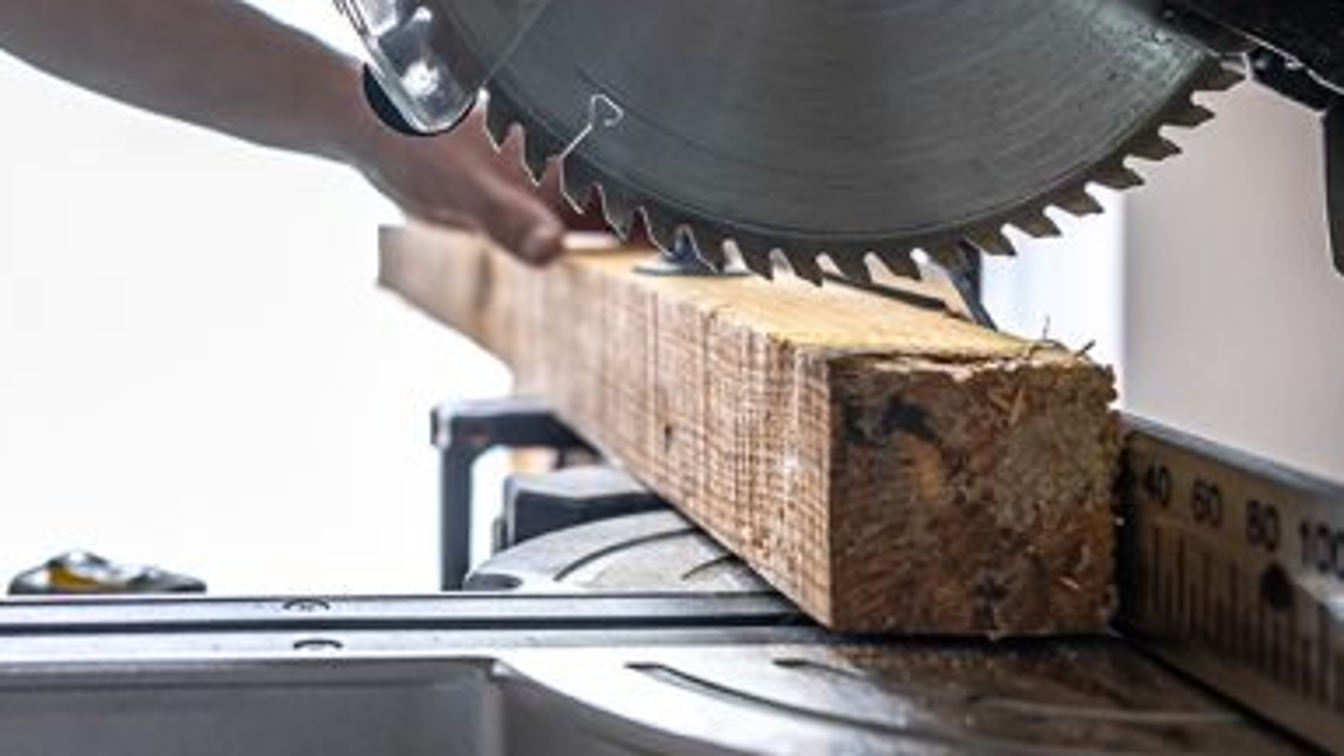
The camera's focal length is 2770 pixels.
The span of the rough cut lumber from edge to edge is 0.09 m.
